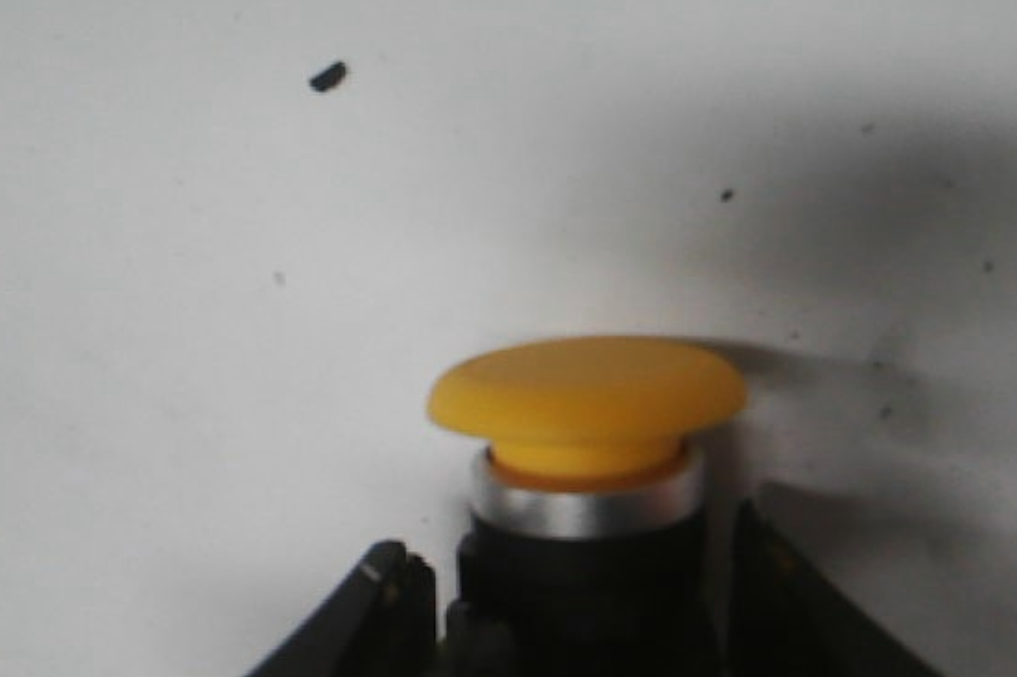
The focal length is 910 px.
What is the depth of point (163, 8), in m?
0.134
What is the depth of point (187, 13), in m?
0.133
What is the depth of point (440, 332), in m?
0.133
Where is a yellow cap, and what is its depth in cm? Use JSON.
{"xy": [576, 412], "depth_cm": 9.7}
